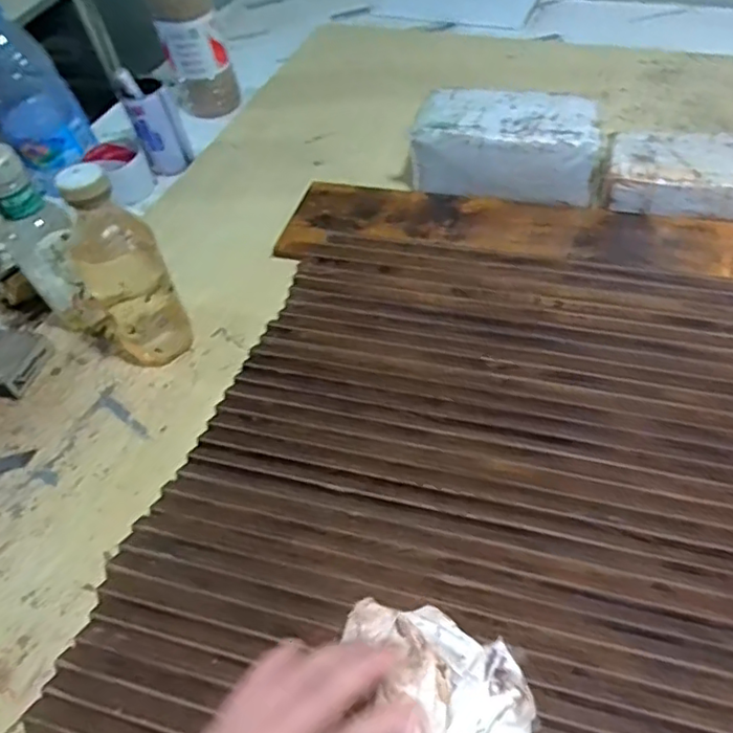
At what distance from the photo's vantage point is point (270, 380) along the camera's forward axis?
0.614 m

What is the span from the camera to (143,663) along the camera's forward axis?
46.5cm

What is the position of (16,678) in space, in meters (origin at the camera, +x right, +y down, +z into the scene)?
(-0.263, 0.235, 0.513)

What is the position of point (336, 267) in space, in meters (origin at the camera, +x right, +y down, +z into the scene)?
(-0.030, -0.105, 0.691)

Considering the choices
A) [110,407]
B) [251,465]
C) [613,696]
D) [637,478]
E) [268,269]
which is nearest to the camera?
[613,696]

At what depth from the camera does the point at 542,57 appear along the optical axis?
998 mm

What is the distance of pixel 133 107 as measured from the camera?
2.731ft

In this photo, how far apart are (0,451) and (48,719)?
0.959 ft

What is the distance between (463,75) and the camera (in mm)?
998

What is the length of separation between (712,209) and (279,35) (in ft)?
2.642

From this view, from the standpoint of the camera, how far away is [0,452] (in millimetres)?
656

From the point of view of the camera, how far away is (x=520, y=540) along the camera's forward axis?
1.576ft

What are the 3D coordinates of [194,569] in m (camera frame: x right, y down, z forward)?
(-0.128, 0.152, 0.499)

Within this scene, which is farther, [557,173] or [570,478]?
[557,173]

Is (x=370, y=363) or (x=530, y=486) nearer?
(x=530, y=486)

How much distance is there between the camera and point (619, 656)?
1.363 ft

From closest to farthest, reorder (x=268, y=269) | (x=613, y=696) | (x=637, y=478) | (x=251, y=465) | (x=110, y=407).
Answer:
(x=613, y=696)
(x=637, y=478)
(x=251, y=465)
(x=110, y=407)
(x=268, y=269)

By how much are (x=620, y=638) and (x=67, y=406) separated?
550 millimetres

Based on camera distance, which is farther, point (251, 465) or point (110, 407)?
point (110, 407)

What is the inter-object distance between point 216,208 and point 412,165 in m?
0.260

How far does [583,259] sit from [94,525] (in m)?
0.546

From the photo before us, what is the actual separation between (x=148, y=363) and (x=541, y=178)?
484mm

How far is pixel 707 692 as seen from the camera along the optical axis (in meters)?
0.395
